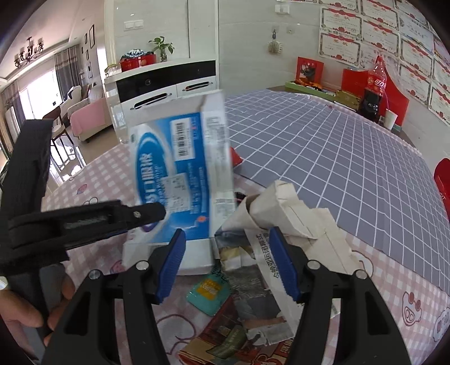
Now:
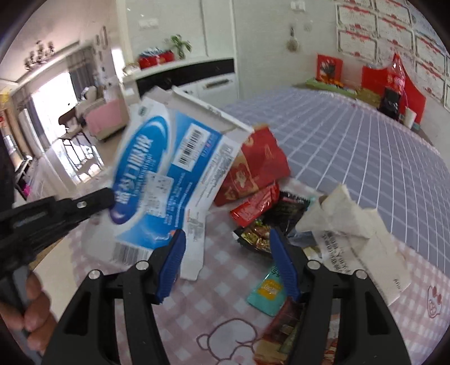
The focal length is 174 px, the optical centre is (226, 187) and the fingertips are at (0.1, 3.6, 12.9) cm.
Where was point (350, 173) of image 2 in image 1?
[313, 173]
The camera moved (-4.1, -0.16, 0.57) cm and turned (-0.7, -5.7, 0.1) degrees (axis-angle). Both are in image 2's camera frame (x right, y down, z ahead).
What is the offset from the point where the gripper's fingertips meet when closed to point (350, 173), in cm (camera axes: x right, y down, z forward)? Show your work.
In image 1: (313, 173)
Lens distortion: too large to triangulate
Estimated depth ≈ 23.7 cm
Right of the camera ≈ 20.9 cm
Down from the camera ≈ -2.5 cm
Offset = (right, down, depth) − fingertips = (20.9, -2.5, 23.7) − (0.1, 3.6, 12.9) = (20.8, -6.1, 10.8) cm
Between the fingers? no
